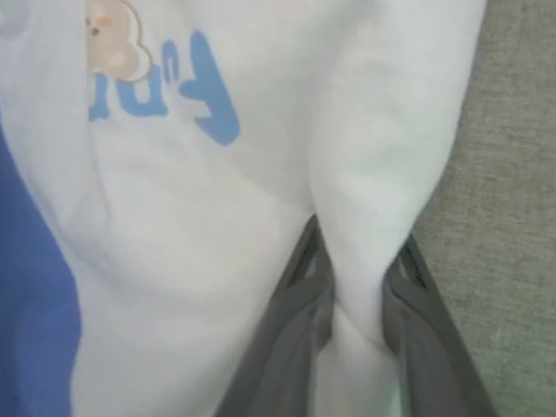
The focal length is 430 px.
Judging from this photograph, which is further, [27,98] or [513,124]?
[27,98]

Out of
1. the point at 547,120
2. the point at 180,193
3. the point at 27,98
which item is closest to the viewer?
the point at 547,120

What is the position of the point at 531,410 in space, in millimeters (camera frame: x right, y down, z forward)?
(54, 43, 86)

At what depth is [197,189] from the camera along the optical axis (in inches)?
4.79

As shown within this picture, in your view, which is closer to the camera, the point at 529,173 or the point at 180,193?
the point at 529,173

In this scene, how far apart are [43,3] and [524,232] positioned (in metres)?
0.158

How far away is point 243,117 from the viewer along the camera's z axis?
0.383 feet

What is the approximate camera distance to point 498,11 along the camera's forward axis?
0.095 m

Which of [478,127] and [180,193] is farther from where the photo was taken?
[180,193]

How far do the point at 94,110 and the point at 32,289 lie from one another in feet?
0.194

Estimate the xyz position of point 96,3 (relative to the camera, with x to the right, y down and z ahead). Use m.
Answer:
(-0.056, -0.064, 0.140)

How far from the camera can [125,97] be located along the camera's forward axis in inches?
5.29

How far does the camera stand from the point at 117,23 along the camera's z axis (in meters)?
0.138

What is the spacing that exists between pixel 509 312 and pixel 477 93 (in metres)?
0.051

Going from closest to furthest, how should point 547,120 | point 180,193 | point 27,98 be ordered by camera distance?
point 547,120 < point 180,193 < point 27,98

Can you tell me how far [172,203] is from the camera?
0.123 m

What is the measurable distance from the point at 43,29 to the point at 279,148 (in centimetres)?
9.2

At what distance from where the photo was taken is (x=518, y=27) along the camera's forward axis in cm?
9.3

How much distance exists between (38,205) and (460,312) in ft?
0.430

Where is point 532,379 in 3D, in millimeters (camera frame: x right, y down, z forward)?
(54, 37, 87)

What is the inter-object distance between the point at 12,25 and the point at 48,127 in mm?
39

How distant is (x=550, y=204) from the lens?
0.088 metres

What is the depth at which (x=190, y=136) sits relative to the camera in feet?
0.405
